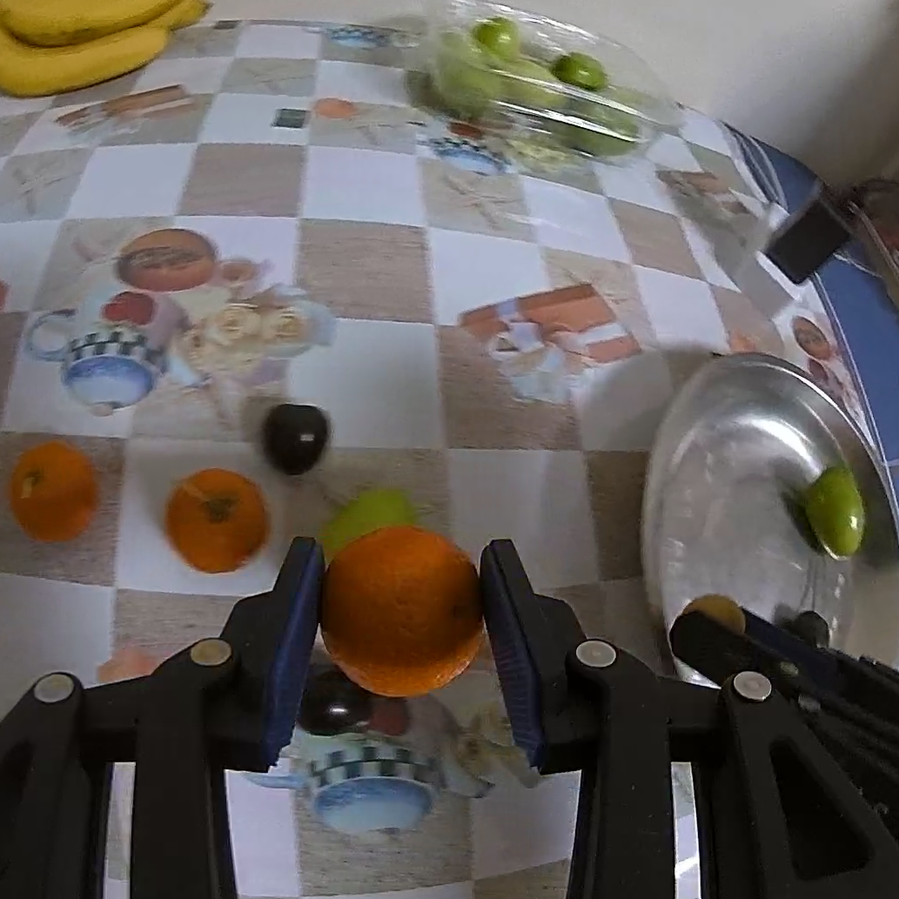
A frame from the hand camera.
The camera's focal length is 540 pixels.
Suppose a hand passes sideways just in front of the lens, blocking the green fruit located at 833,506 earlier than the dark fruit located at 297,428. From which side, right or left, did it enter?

right

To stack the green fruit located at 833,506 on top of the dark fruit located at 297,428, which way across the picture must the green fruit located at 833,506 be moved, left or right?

left

